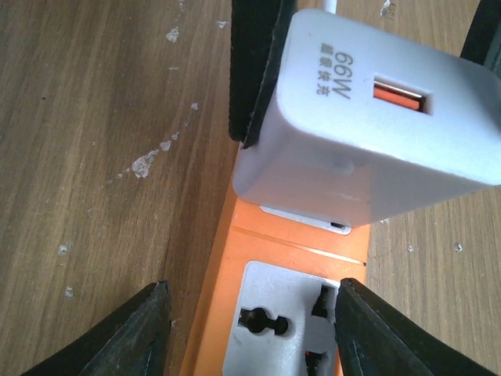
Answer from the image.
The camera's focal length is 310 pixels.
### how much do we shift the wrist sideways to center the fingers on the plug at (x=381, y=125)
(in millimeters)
23 millimeters to the right or so.

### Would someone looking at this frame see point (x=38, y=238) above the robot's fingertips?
Yes.

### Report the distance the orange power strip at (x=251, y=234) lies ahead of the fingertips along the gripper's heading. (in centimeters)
It's 1.0 centimeters.

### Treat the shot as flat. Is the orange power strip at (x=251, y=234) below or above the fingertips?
In the shot, the orange power strip at (x=251, y=234) is above the fingertips.

